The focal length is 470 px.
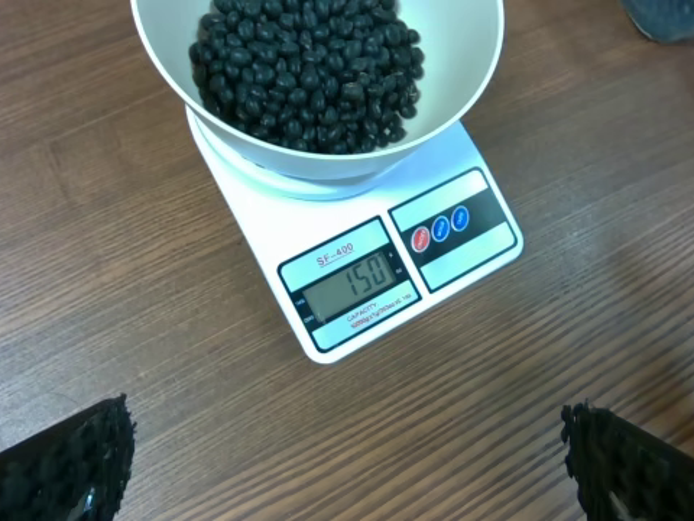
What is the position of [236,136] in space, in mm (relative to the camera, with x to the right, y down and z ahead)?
(-44, -50, 191)

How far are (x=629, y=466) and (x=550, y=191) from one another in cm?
27.1

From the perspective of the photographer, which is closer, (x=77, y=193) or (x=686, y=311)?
(x=77, y=193)

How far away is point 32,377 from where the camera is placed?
254 millimetres

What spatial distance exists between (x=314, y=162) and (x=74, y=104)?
186 millimetres

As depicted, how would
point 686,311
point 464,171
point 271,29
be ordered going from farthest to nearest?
point 686,311, point 464,171, point 271,29

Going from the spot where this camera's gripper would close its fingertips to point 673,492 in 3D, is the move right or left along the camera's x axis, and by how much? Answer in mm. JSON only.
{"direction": "right", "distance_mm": 46}

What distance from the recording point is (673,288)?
0.32 m

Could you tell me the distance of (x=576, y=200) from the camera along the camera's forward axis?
0.32 metres

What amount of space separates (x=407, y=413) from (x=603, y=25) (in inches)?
12.98

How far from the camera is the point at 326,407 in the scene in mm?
269

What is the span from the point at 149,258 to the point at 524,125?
0.863ft

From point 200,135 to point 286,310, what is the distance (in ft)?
0.37

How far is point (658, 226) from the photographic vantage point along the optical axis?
32.4 centimetres

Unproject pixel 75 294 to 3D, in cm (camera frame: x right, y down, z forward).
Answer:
(-15.2, 1.9, 26.6)

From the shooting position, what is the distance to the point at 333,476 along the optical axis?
0.860 ft

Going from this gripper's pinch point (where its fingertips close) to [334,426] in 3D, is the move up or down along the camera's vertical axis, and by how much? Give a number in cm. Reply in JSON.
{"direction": "down", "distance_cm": 6.1}

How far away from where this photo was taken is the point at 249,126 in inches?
9.55

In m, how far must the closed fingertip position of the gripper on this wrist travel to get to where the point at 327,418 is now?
0.18

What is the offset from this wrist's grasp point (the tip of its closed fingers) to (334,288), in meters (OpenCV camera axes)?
(-0.009, -0.018, 0.171)

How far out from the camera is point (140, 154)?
28.8 centimetres

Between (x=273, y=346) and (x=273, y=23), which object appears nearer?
(x=273, y=23)

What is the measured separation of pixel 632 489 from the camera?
7.7cm

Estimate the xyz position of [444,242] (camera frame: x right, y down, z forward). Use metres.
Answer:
(0.059, -0.011, 0.280)

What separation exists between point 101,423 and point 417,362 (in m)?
0.22

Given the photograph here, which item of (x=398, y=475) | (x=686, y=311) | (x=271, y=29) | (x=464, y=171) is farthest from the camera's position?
(x=686, y=311)

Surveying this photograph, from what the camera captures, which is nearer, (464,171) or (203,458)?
(203,458)
